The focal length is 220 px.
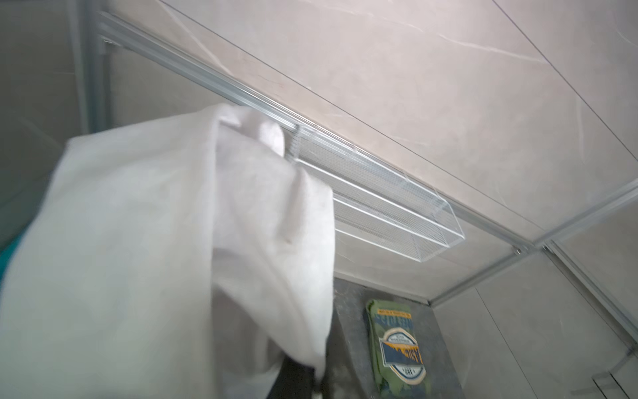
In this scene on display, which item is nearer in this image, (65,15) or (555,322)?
(65,15)

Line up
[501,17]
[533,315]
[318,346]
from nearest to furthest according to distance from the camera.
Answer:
[318,346] → [501,17] → [533,315]

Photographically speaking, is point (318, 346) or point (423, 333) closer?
point (318, 346)

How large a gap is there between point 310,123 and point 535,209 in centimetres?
70.8

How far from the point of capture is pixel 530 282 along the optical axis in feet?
2.438

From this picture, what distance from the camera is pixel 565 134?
50.7cm

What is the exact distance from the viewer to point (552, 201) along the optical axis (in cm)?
63.8

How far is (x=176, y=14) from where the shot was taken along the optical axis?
13.26 inches

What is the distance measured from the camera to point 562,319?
658mm

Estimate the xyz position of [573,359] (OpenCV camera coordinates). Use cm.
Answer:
(70.7, 42.9, 61.5)

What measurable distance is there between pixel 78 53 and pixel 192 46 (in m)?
0.158

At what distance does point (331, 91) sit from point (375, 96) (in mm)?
88

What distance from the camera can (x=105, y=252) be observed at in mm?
68

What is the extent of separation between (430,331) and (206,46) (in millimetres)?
1065

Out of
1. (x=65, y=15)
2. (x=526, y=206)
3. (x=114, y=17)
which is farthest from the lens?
(x=526, y=206)

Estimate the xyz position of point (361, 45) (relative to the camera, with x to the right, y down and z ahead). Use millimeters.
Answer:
(74, -235, 376)

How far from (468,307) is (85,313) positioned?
109.8 centimetres

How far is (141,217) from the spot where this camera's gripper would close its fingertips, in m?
0.075

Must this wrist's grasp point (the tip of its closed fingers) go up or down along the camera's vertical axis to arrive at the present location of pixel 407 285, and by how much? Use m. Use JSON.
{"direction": "down", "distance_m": 0.289}

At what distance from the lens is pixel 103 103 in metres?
0.394

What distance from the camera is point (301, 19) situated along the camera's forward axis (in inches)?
13.76

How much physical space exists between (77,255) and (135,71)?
445 millimetres

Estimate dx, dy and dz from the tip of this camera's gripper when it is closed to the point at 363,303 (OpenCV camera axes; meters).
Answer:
(0.162, 0.309, 0.691)

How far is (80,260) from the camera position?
6.7cm

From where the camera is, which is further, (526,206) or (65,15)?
(526,206)

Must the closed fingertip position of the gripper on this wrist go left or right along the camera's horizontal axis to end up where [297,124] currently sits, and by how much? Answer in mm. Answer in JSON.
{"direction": "left", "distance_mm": 41}

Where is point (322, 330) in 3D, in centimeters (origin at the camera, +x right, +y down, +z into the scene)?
(0.2, 4.1, 7.1)
